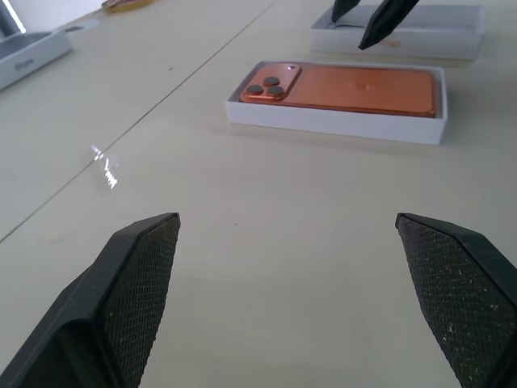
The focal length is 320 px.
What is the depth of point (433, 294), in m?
0.083
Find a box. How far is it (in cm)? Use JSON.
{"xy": [335, 126], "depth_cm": 25.5}
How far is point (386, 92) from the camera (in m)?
0.258
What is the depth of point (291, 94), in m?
0.277
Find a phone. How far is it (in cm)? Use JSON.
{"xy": [347, 88], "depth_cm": 27.2}
